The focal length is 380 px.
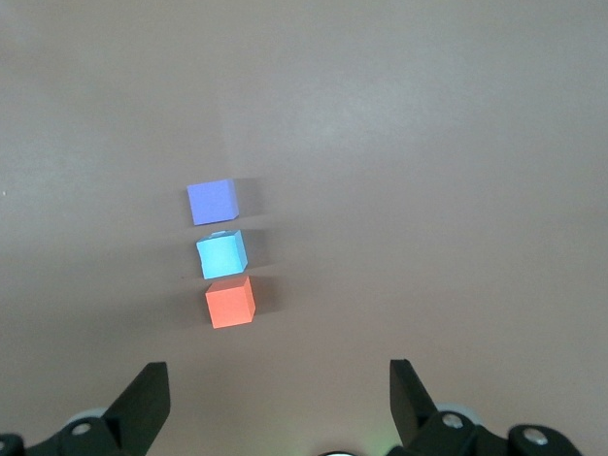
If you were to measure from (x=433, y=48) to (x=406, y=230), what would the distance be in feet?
0.950

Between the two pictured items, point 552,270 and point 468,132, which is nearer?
point 468,132

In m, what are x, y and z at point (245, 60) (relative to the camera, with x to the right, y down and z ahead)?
(-0.091, -0.260, 0.583)

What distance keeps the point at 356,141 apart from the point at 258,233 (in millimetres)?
221

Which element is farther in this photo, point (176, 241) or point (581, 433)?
point (581, 433)

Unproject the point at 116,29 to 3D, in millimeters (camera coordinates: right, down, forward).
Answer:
(-288, -304, 572)

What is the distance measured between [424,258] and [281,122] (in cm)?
33.1

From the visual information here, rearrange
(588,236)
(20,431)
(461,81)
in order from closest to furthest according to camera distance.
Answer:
(461,81)
(588,236)
(20,431)

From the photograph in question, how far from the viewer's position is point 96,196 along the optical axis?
24.22 inches

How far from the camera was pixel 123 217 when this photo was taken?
2.041 feet

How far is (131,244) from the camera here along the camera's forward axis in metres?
0.630

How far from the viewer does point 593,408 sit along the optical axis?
69.7cm

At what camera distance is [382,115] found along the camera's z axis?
1.970 feet

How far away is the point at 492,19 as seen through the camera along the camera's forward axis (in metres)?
0.578

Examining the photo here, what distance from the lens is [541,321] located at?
665 mm

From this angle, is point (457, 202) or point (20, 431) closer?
point (457, 202)

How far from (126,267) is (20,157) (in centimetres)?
24.1

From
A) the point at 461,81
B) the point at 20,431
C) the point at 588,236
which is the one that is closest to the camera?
the point at 461,81

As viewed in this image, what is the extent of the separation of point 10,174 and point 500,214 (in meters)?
0.813

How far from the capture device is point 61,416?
0.681 m

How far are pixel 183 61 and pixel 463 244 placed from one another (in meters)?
0.545

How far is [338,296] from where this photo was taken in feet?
2.137

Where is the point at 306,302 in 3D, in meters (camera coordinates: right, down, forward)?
(0.004, 0.129, 0.652)
